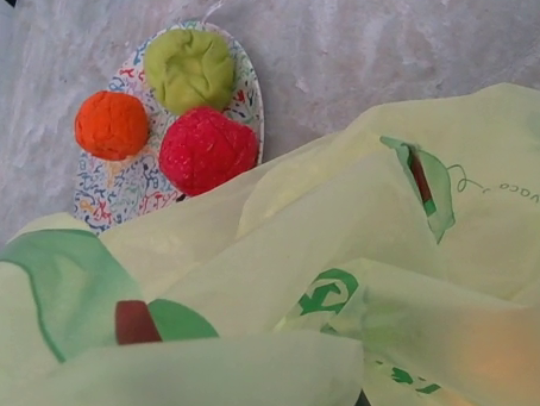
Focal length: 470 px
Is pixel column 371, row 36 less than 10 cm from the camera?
No
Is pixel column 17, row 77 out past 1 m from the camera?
No
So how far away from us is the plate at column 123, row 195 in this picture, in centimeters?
Approximately 44.8 cm
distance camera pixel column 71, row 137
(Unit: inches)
Approximately 21.6 in
